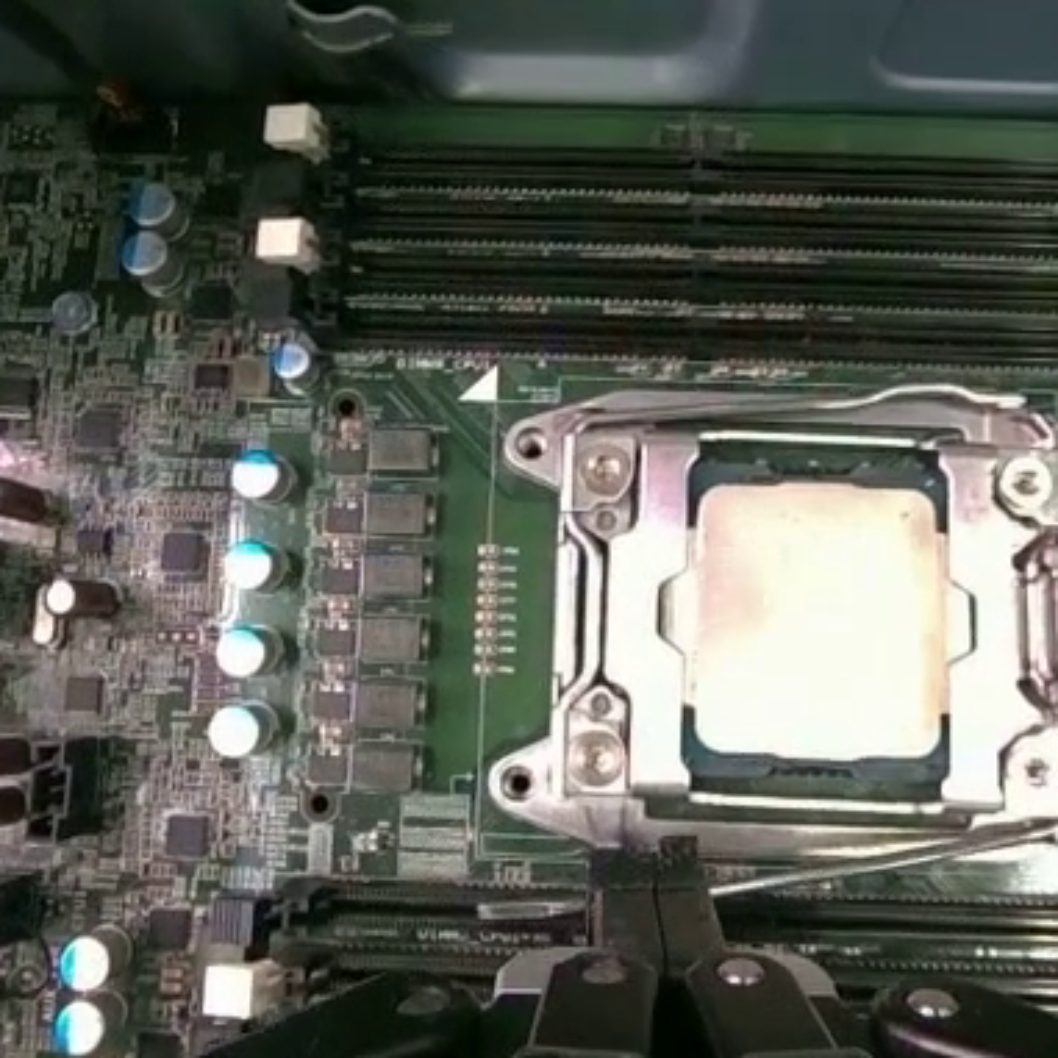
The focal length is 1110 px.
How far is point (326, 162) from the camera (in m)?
0.187
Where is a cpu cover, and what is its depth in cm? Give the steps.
Pixel: (642, 595)
Endpoints: (807, 396), (813, 877)
Size in the image = √((813 - 807)² + (877 - 396)²) = 481 px
Physical size ≈ 7.7 cm
Depth = focal length · physical size / size in the image = 1110 · 7.7 / 481 = 17.8 cm
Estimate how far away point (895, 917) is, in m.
0.171
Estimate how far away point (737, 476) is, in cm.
18.2
